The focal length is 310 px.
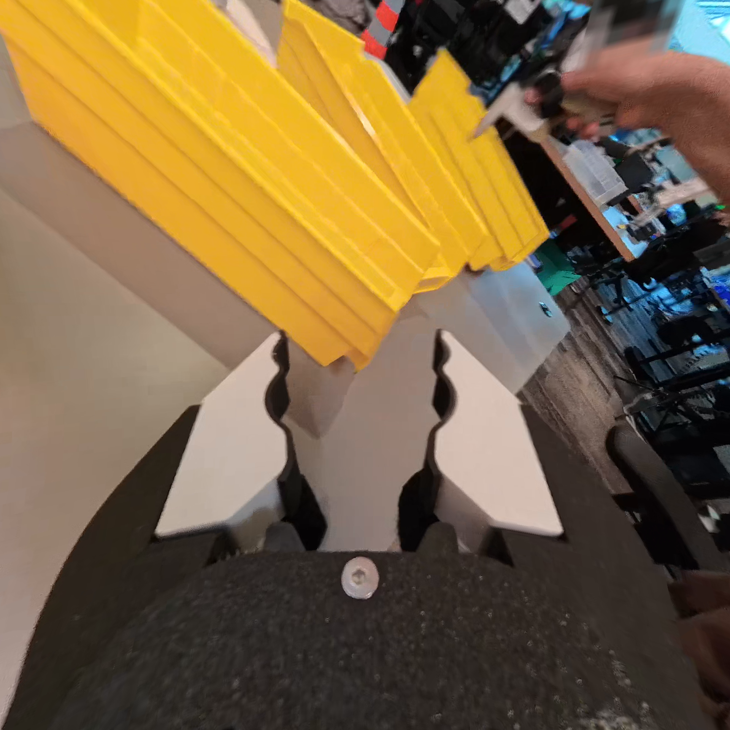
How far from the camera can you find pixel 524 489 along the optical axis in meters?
0.068

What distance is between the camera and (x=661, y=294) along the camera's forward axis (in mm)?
4234

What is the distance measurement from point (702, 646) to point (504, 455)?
381mm

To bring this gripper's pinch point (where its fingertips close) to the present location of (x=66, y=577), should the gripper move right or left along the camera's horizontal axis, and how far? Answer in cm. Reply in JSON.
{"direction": "left", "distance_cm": 5.2}

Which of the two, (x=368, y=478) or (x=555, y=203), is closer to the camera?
(x=368, y=478)

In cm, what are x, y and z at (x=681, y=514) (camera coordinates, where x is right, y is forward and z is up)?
(38.5, 37.3, -18.2)

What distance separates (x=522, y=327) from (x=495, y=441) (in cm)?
50.4

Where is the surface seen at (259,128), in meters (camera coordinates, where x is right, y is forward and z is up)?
(-0.088, 0.254, 0.196)

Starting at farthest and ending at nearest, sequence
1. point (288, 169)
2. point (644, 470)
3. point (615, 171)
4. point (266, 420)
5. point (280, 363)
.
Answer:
point (615, 171) > point (644, 470) > point (288, 169) > point (280, 363) > point (266, 420)

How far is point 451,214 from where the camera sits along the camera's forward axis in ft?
1.082

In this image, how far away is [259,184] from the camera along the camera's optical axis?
163mm

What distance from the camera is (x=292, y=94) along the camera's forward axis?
0.229 metres

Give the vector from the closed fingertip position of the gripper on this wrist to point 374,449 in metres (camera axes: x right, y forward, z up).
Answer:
(0.008, 0.099, -0.084)

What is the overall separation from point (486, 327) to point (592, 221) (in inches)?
61.64

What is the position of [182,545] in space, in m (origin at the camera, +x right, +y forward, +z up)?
(-0.034, 0.058, -0.034)

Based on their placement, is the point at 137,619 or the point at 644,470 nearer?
the point at 137,619

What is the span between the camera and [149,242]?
0.723ft

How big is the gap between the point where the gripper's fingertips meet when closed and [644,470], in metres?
0.427

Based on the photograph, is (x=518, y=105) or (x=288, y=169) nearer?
(x=288, y=169)

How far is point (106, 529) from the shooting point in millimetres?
60

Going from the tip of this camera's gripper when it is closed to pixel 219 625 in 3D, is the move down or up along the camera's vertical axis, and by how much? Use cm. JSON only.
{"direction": "down", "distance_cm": 5.2}

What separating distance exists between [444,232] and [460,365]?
0.911ft

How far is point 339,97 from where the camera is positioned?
27.8 cm

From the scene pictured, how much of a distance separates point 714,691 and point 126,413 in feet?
1.556

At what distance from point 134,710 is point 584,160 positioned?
208.9 centimetres

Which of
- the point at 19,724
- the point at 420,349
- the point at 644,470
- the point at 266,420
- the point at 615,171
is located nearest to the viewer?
the point at 19,724

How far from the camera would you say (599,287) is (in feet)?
12.256
